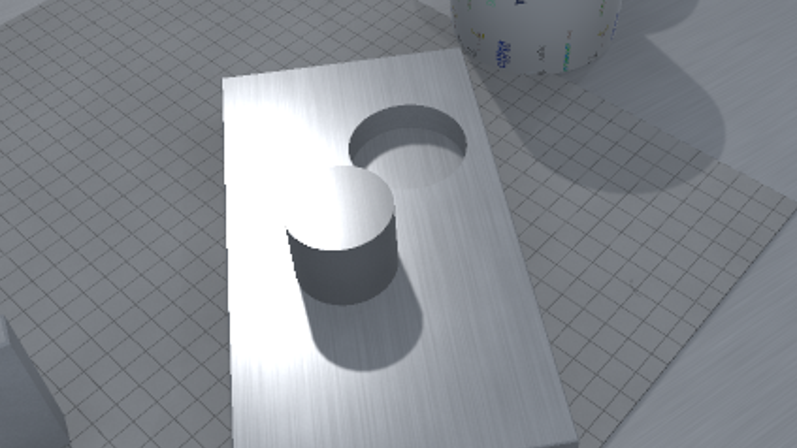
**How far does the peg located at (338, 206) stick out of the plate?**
2.8cm

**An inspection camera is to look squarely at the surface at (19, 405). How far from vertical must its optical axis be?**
90°

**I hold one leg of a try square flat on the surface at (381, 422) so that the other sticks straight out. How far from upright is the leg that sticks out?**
0°

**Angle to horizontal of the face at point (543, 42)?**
87°

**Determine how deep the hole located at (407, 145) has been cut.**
1.2cm

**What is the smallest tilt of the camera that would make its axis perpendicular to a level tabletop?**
40°

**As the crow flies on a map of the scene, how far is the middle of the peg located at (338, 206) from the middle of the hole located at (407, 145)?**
5.6cm

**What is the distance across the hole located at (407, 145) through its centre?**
4.3cm

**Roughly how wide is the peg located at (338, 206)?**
3.4cm

